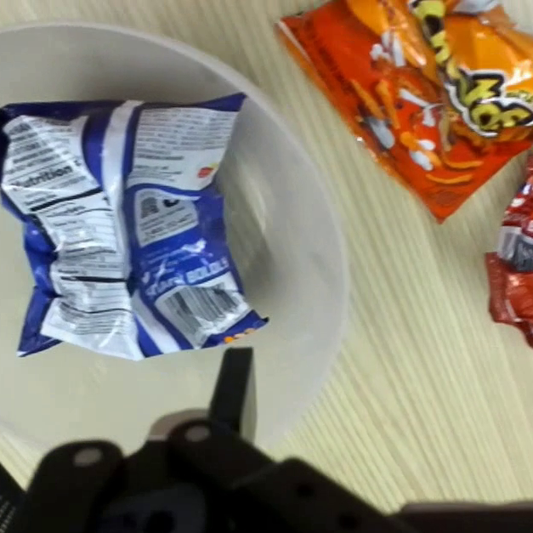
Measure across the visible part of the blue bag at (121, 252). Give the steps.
Physical size ≈ 11.9 cm
Edges: (107, 101), (132, 359)
Apparent size = √((132 − 107)² + (359 − 101)²) = 259 px
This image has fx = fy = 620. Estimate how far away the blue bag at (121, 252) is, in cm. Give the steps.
Depth = focal length × physical size ÷ apparent size = 620 × 11.9 ÷ 259 = 28.5 cm
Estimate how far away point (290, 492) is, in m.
0.090
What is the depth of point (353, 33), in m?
0.249
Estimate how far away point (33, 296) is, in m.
0.296
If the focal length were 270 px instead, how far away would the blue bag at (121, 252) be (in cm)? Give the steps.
Depth = focal length × physical size ÷ apparent size = 270 × 11.9 ÷ 259 = 12.4 cm
